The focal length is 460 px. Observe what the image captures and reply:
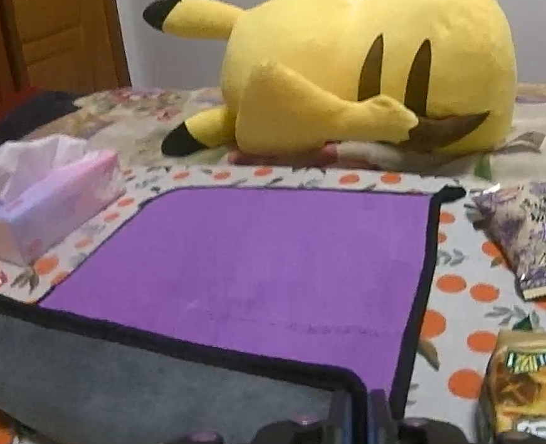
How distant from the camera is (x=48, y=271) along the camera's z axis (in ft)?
1.345

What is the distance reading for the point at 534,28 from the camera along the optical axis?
50.26 inches

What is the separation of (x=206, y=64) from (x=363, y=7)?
1430 mm

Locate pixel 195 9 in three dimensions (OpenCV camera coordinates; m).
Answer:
(-0.121, -0.308, 0.617)

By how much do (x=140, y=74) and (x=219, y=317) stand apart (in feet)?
6.437

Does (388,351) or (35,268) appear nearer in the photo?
(388,351)

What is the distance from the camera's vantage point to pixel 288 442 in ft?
0.274

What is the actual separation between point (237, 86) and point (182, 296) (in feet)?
1.127

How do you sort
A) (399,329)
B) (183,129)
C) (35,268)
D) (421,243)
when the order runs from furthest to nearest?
(183,129) > (35,268) > (421,243) > (399,329)

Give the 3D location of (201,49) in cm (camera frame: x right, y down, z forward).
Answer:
(-31.8, -72.2, 184.6)

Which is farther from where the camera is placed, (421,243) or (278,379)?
(421,243)

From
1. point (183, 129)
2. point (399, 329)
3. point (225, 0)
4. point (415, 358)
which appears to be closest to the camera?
point (415, 358)

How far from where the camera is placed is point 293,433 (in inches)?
3.51

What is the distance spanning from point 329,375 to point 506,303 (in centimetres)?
17.9

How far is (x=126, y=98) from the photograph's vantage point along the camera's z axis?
100.8 cm

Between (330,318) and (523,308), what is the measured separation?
0.127 metres

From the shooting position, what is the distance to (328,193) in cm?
44.2

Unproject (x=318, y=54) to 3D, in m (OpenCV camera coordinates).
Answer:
(0.048, -0.203, 0.537)

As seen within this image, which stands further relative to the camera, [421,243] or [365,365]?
[421,243]

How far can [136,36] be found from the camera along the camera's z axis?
1931mm

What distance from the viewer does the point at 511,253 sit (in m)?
0.301

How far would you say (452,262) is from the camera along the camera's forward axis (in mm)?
322

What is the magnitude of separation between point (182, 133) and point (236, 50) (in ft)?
0.560
